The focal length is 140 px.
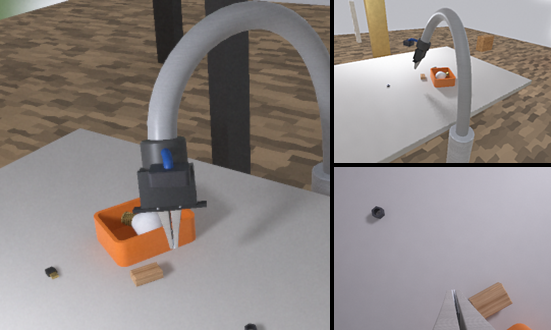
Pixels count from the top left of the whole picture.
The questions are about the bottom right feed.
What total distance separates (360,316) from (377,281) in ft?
0.176

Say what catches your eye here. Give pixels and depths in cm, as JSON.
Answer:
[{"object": "block", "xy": [491, 300], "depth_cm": 18.4}, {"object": "nut", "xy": [375, 210], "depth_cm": 21.4}]

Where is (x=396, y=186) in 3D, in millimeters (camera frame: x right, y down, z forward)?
(-75, -101, 222)

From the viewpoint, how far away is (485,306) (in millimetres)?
183

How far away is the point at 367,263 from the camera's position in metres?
0.211

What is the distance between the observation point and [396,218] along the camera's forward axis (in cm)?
21.7

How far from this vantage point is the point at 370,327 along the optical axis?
0.202 m

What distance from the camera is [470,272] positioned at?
205 millimetres

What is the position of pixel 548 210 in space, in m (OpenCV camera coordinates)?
(0.165, -0.059, 0.210)

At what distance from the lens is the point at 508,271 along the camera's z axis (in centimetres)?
20.3

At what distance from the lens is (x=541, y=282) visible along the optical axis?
0.200 metres

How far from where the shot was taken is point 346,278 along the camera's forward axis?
0.687ft
